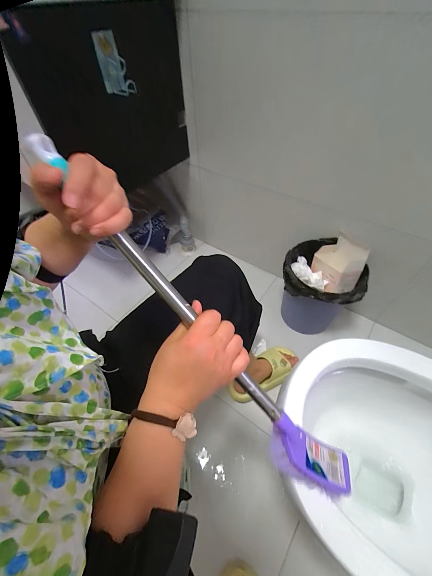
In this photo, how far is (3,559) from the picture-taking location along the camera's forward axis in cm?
13.4

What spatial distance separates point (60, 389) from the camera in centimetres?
21.0

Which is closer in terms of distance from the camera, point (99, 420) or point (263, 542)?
point (99, 420)

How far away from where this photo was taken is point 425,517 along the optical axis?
458mm

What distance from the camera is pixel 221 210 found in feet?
3.51

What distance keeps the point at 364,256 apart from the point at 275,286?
42.0cm

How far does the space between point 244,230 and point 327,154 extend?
1.527 ft

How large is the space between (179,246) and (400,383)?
1.01m

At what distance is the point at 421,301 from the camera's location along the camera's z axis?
0.83 metres

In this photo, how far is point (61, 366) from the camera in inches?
7.88

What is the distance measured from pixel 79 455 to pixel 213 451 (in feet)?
2.09

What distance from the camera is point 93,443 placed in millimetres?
212

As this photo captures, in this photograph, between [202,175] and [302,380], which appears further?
[202,175]

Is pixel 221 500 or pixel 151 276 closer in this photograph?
pixel 151 276

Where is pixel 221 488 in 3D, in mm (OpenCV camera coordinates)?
(15, 536, 667)

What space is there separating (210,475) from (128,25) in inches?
49.05

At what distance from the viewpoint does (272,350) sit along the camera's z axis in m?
0.85

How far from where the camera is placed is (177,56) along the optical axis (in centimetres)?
75.5

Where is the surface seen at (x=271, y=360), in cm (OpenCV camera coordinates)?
(17.5, 22.5, 78.0)

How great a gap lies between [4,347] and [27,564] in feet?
0.42

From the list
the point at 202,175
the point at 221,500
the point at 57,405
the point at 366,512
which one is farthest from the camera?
the point at 202,175

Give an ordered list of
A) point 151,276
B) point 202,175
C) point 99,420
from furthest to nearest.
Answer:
point 202,175 > point 151,276 > point 99,420

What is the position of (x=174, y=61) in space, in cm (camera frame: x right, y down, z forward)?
(-12.4, -68.1, 75.1)
